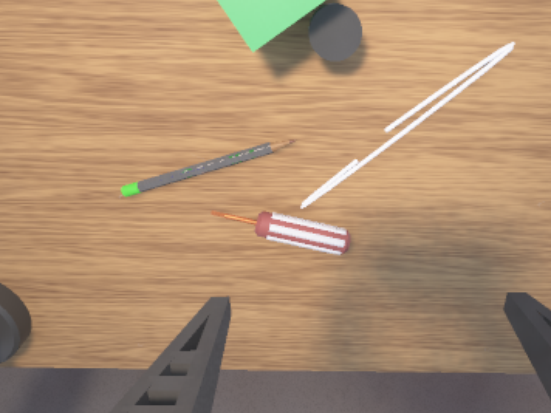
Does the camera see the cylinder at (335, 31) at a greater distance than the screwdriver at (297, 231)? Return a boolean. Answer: false
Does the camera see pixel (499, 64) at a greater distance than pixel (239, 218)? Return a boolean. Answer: false
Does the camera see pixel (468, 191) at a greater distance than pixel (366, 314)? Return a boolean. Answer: false
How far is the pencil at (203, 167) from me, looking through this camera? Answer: 30.3 centimetres
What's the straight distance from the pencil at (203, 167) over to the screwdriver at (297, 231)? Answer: 8.2 centimetres
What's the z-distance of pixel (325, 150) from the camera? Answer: 29.7 centimetres
